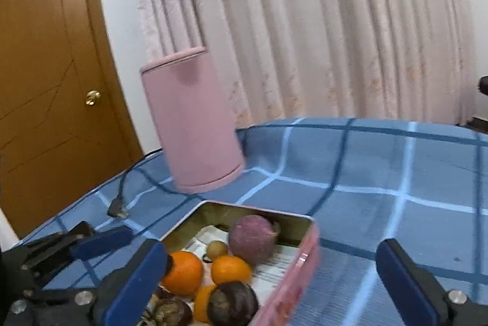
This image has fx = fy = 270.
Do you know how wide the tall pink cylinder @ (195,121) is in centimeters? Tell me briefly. 13.5 centimeters or so.
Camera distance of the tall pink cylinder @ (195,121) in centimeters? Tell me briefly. Roughly 39.6 centimeters.
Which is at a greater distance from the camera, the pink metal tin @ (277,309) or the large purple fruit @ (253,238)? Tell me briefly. The more distant is the large purple fruit.
